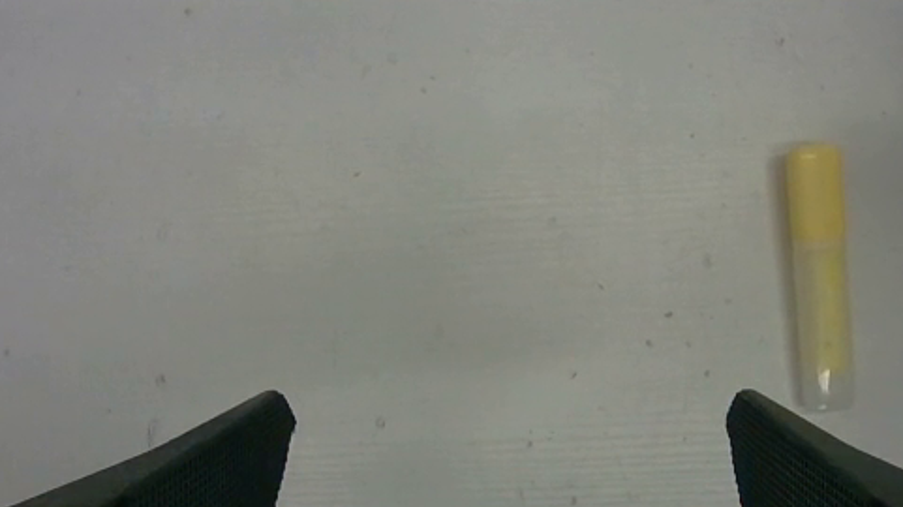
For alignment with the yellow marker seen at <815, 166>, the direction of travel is right.
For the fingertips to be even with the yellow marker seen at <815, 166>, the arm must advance 180 millimeters.
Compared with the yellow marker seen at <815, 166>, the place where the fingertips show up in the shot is lower.
